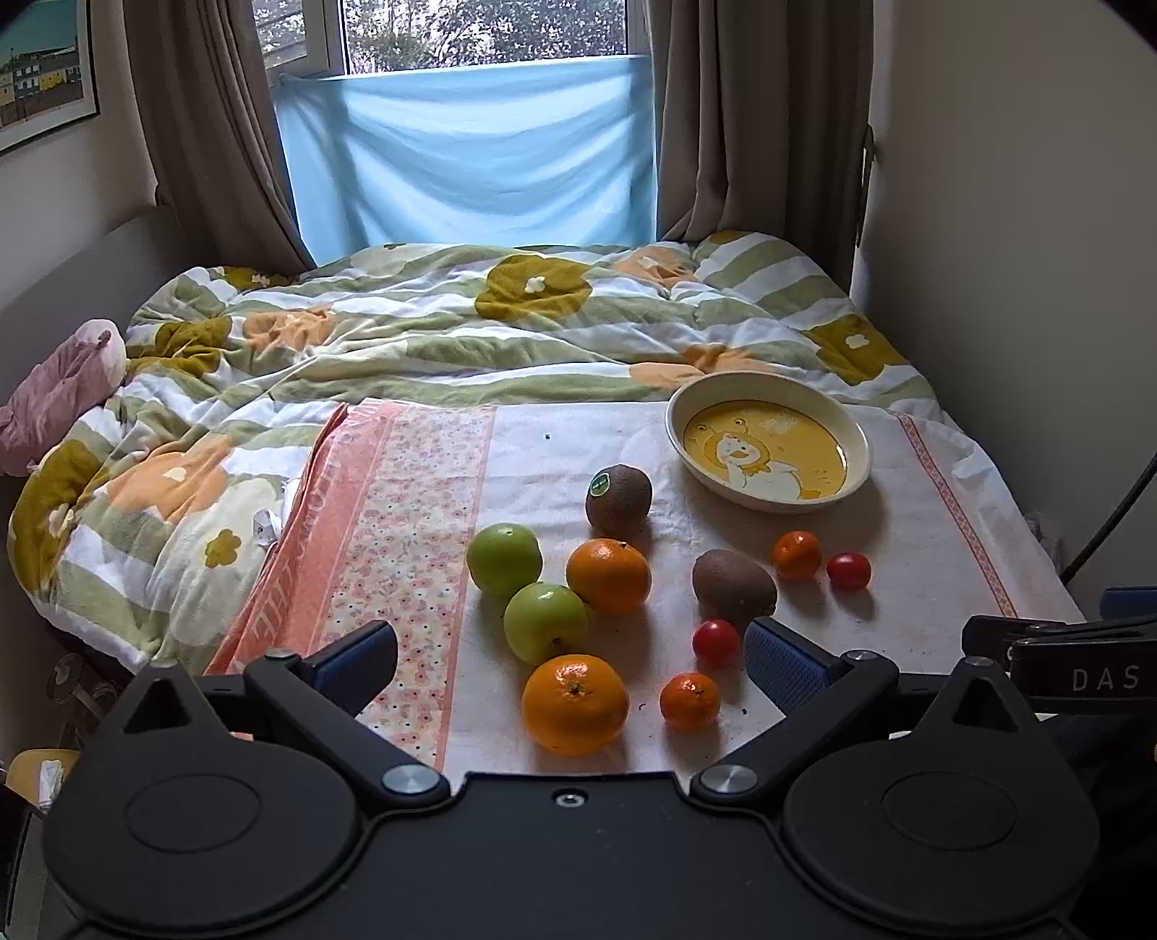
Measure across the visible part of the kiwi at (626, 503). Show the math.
Physical span ≈ 4.9 cm
Edge pixels: (586, 493), (649, 509)
Span in the image = √((649 - 586)² + (509 - 493)²) = 65 px
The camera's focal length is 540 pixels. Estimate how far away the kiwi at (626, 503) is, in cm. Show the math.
Depth = focal length · physical span / span in the image = 540 · 4.9 / 65 = 40.7 cm
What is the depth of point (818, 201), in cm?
124.7
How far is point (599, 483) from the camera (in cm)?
41.5
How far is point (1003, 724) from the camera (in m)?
0.064
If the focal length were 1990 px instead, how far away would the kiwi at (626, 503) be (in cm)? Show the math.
Depth = focal length · physical span / span in the image = 1990 · 4.9 / 65 = 150.0 cm
